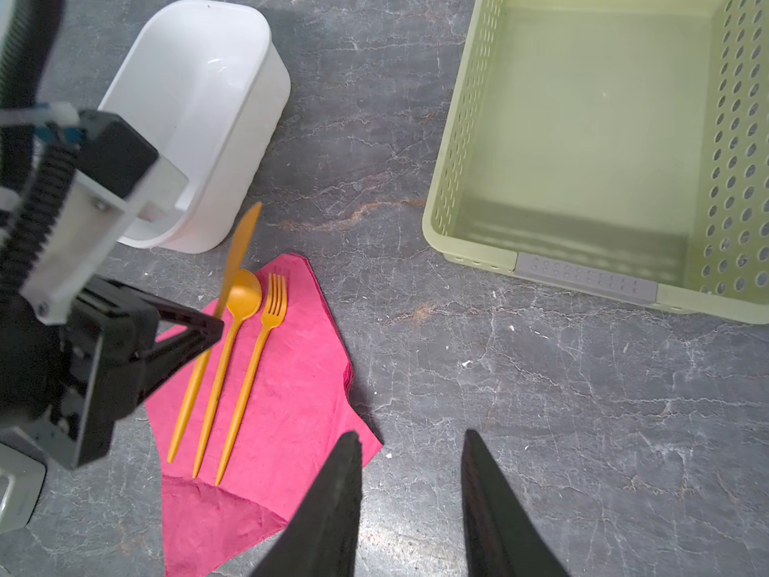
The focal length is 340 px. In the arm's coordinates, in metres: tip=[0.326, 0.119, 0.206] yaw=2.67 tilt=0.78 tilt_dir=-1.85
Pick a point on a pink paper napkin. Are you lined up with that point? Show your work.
Pink paper napkin: pixel (216, 521)
Going straight down, the gripper lands at: (448, 401)
Gap right in the image: about -0.194 m
Gap up in the image: about -0.089 m
Image right, in the arm's axes = (cos(yaw), sin(yaw)) = (cos(2.67), sin(2.67)) = (-0.891, 0.454)
Image up, in the arm's axes = (-sin(yaw), cos(yaw)) = (-0.454, -0.891)
Move = gap right * image right + gap up * image up = -0.194 * (-0.891, 0.454) + (-0.089) * (-0.454, -0.891) = (0.213, -0.009) m
New position = tip + move = (0.326, 0.119) + (0.213, -0.009) = (0.539, 0.110) m
Length of the move = sqrt(0.213^2 + (-0.009)^2) = 0.213 m
Lined up (within 0.02 m)? 0.213 >= 0.02, so no
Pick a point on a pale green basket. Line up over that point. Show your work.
Pale green basket: pixel (617, 179)
Going straight down, the gripper lands at: (448, 401)
Gap right in the image: about 0.154 m
Gap up in the image: about 0.172 m
Image right, in the arm's axes = (cos(yaw), sin(yaw)) = (cos(2.67), sin(2.67)) = (-0.891, 0.454)
Image up, in the arm's axes = (-sin(yaw), cos(yaw)) = (-0.454, -0.891)
Move = gap right * image right + gap up * image up = 0.154 * (-0.891, 0.454) + 0.172 * (-0.454, -0.891) = (-0.215, -0.083) m
New position = tip + move = (0.326, 0.119) + (-0.215, -0.083) = (0.111, 0.036) m
Length of the move = sqrt((-0.215)^2 + (-0.083)^2) = 0.230 m
Lined up already (within 0.02 m)? 0.230 >= 0.02, so no
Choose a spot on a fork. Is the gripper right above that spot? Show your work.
Fork: pixel (276, 303)
Going straight down, the gripper lands at: (448, 401)
Gap right in the image: about -0.161 m
Gap up in the image: about 0.082 m
Image right, in the arm's axes = (cos(yaw), sin(yaw)) = (cos(2.67), sin(2.67)) = (-0.891, 0.454)
Image up, in the arm's axes = (-sin(yaw), cos(yaw)) = (-0.454, -0.891)
Move = gap right * image right + gap up * image up = -0.161 * (-0.891, 0.454) + 0.082 * (-0.454, -0.891) = (0.106, -0.146) m
New position = tip + move = (0.326, 0.119) + (0.106, -0.146) = (0.432, -0.027) m
Length of the move = sqrt(0.106^2 + (-0.146)^2) = 0.180 m
Lined up (within 0.02 m)? 0.180 >= 0.02, so no
